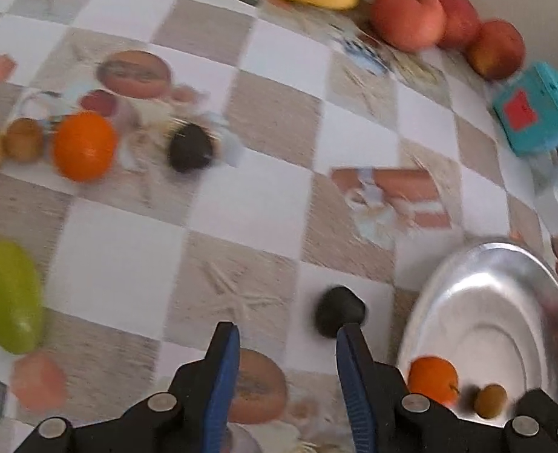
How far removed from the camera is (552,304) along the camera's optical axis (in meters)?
0.26

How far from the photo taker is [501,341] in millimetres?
253

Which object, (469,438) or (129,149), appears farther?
(129,149)

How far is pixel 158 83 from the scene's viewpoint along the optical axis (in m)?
0.22

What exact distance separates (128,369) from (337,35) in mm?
305

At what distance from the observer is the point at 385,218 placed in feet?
0.81

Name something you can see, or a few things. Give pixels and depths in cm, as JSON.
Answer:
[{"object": "green mango", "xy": [5, 296], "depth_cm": 12.7}, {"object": "dark avocado", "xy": [336, 309], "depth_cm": 19.3}, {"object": "bowl", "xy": [508, 286], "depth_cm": 26.5}, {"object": "teal box", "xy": [540, 107], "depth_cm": 30.1}]

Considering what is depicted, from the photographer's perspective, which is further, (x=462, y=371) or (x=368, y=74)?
(x=368, y=74)

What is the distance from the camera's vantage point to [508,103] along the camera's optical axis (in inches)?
13.35

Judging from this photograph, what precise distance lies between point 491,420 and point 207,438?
26.1cm

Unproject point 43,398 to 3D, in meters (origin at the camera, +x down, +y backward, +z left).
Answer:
(0.084, -0.142, 0.116)

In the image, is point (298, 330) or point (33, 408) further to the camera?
point (298, 330)

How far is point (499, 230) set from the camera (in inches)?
11.46

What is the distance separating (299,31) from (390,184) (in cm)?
15.0

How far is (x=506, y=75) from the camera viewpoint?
36.6cm

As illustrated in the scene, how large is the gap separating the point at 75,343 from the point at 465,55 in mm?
483

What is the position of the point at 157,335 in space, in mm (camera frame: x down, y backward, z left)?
(55, -175, 61)

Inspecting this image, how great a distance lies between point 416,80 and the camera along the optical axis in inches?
12.48
